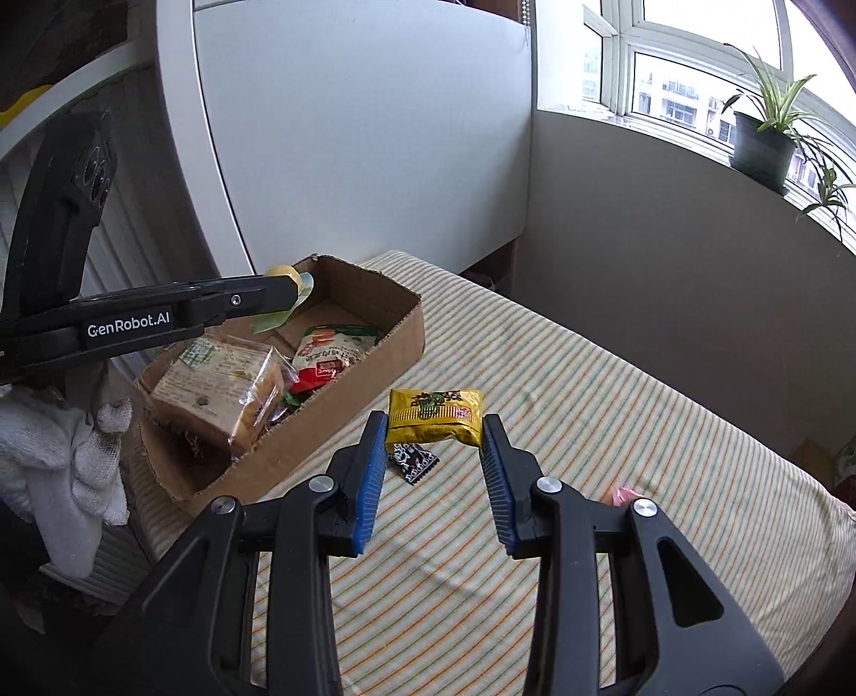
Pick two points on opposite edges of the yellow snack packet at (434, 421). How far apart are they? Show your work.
Physical span: about 3.3 cm
Endpoints: (388, 421), (481, 421)
Apparent span = 481 - 388 = 93 px
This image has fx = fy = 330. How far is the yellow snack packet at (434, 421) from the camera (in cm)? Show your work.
Depth = focal length * physical span / apparent span = 330 * 3.3 / 93 = 11.7 cm
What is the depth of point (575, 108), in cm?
66.4
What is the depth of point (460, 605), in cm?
15.5
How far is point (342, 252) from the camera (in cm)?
42.4
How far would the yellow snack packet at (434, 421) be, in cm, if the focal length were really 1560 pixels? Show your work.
Depth = focal length * physical span / apparent span = 1560 * 3.3 / 93 = 55.4 cm
